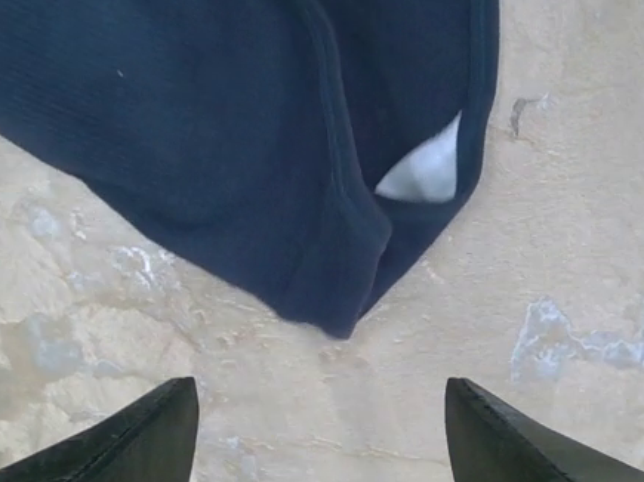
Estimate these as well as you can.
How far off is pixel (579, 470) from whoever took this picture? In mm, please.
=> It's 84 millimetres away.
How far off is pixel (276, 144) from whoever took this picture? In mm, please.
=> It's 191 millimetres away.
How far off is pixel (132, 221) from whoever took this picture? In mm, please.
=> It's 200 millimetres away.
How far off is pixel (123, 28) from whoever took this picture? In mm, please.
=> It's 173 millimetres away.
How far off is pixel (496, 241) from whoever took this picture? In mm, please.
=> It's 205 millimetres away.
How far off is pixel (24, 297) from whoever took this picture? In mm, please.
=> It's 212 millimetres away.
